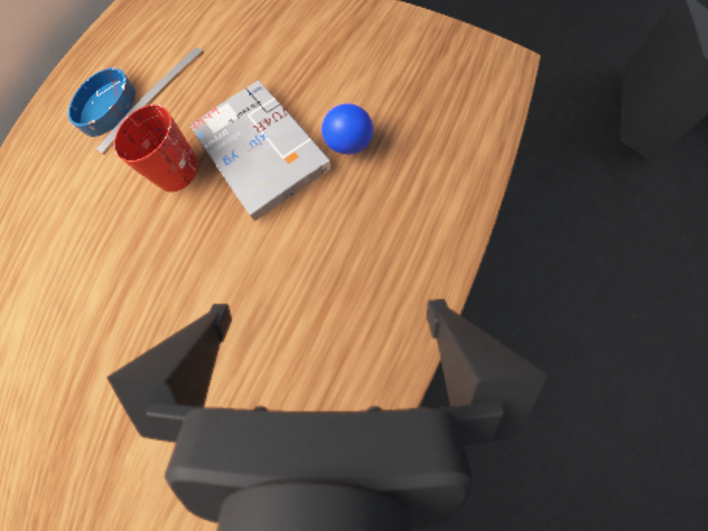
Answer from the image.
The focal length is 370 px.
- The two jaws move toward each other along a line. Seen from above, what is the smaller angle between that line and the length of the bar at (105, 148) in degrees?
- 51 deg
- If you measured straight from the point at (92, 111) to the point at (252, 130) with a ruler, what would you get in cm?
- 29.0 cm
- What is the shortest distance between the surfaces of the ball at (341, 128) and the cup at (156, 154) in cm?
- 15.0 cm
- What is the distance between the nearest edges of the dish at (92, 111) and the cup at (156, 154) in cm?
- 11.1 cm
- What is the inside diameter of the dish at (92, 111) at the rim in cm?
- 9.9 cm
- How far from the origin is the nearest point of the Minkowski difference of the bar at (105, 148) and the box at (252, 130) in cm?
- 10.4 cm
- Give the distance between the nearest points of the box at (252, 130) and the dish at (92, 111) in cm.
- 13.1 cm
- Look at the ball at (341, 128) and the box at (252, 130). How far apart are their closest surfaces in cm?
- 0.9 cm
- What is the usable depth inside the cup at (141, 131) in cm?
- 8.6 cm
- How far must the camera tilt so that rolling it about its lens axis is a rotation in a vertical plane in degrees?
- 77 deg
